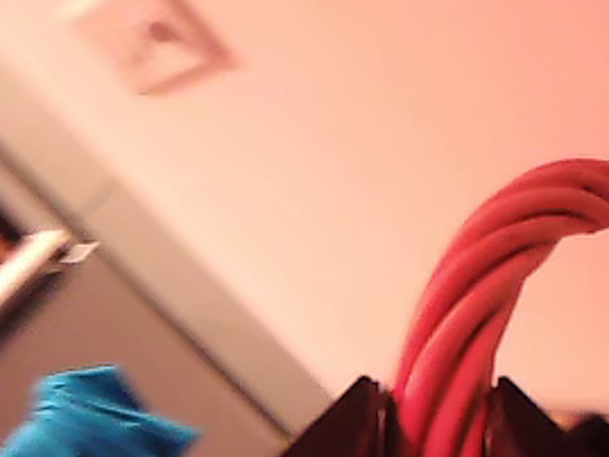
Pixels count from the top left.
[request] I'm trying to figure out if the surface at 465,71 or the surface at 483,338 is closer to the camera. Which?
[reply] surface at 483,338
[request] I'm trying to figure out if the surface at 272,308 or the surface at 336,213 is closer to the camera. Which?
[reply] surface at 336,213
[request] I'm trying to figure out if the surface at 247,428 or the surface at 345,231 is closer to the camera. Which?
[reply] surface at 345,231
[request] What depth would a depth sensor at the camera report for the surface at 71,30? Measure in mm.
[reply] 971
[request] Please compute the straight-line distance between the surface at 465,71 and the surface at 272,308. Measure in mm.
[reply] 512
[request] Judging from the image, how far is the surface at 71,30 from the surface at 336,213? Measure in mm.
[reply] 306
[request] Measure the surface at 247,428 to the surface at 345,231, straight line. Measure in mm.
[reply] 1369
